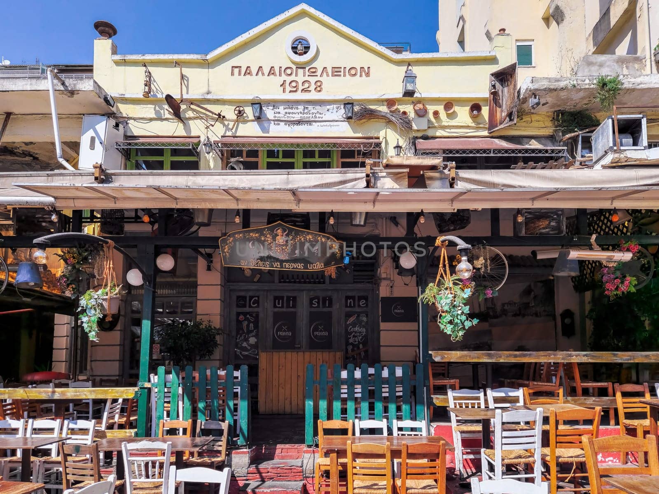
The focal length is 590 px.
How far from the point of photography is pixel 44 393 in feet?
27.9

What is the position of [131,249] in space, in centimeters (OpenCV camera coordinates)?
(-442, 6, 1319)

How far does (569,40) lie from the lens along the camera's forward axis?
17.2 meters

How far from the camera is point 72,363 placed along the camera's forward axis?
12781mm

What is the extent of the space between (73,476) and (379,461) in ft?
11.2

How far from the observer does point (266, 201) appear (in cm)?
872

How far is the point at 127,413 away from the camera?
941cm

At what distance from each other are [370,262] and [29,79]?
740cm

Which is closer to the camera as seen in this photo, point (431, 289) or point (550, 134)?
point (431, 289)

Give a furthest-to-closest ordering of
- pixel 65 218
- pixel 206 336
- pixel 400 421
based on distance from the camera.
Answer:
1. pixel 206 336
2. pixel 65 218
3. pixel 400 421

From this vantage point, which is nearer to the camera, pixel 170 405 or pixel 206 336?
pixel 170 405

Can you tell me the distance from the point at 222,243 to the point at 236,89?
12.7ft

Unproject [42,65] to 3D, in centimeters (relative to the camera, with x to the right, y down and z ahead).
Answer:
(-546, -346, 1127)

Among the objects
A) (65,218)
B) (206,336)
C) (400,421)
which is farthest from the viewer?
(206,336)

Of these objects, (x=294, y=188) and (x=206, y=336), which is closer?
(x=294, y=188)

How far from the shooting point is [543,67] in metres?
18.2

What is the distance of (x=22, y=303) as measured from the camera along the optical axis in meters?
12.7

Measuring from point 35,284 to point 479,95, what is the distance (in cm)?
838

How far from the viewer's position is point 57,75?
33.4 feet

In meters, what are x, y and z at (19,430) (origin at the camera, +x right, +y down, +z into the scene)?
(-4.03, 2.38, 7.69)

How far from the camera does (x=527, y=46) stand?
17016 millimetres

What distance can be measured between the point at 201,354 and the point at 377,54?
681cm

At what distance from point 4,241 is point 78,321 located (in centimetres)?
390
